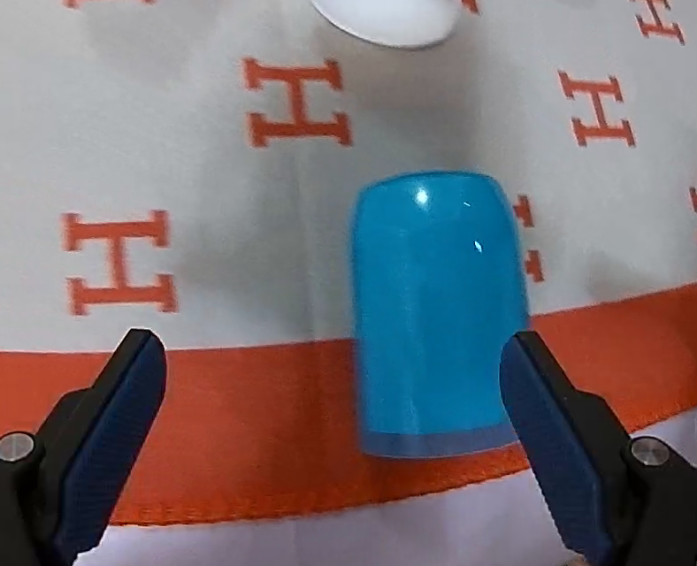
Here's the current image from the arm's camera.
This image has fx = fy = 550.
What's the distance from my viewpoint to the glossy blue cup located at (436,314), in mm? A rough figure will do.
~194 mm
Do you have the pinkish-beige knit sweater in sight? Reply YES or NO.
NO
